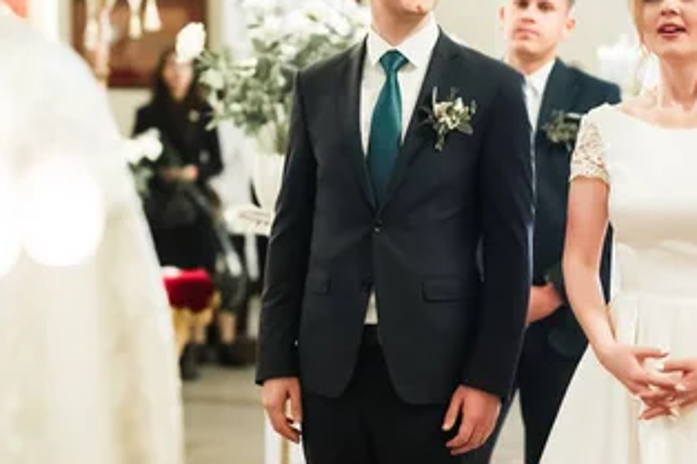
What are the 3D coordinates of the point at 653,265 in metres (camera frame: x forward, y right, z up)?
(3.24, 0.59, -0.06)

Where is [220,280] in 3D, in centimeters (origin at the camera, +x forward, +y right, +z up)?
(957, -73, -28)

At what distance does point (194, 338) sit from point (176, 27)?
2.45 meters

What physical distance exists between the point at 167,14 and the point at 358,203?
323 inches

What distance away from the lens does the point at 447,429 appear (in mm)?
3076

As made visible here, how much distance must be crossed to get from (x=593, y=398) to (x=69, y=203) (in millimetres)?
1787

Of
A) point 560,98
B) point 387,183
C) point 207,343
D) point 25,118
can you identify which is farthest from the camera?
point 207,343

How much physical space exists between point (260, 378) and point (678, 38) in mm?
1041

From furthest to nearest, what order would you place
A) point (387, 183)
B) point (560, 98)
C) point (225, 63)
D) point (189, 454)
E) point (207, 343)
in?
point (207, 343) → point (189, 454) → point (225, 63) → point (560, 98) → point (387, 183)

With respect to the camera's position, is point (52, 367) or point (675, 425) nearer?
point (52, 367)

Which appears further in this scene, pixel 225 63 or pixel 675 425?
pixel 225 63

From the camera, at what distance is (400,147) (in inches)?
123

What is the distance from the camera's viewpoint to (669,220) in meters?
3.19

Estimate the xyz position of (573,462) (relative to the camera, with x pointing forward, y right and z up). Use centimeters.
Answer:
(324, 44, -45)

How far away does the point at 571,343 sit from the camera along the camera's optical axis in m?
4.06

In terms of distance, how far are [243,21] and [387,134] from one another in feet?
21.5

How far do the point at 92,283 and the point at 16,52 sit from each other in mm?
246

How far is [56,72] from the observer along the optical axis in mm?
1678

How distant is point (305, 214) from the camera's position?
326cm

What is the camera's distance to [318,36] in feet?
16.2

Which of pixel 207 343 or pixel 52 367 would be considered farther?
pixel 207 343

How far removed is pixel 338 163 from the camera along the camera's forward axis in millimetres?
3148

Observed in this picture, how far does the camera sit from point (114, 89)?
1140 cm
